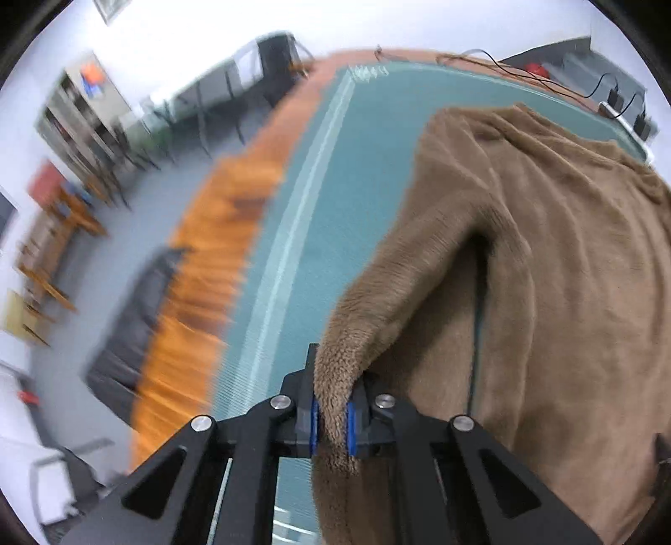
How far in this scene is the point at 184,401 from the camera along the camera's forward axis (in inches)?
6.37

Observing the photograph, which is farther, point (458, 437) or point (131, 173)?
point (131, 173)

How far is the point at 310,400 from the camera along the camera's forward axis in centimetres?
7.8

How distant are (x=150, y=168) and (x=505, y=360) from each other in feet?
10.52

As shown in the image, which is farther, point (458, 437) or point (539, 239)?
point (539, 239)

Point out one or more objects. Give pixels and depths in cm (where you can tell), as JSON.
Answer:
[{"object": "dark padded chair", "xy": [130, 331]}, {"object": "long wooden table", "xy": [210, 235], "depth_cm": 22.9}, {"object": "teal mat", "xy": [336, 201], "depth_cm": 20.5}]

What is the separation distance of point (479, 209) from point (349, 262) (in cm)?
9.3

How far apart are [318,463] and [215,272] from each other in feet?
0.58

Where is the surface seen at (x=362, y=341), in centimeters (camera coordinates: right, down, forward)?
(1.2, 2.0, 8.9)

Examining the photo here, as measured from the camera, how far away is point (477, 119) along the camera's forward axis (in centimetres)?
19.9

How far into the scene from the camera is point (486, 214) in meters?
0.12

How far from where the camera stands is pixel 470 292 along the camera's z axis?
0.13 meters

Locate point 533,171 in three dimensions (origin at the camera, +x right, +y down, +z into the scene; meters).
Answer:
(0.185, -0.102, 0.162)

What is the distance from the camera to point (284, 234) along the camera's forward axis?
203mm

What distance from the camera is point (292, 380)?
9.1 cm

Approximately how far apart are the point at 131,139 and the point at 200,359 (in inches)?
115.85

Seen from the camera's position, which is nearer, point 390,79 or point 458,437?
point 458,437

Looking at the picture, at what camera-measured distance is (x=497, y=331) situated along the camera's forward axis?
110 mm
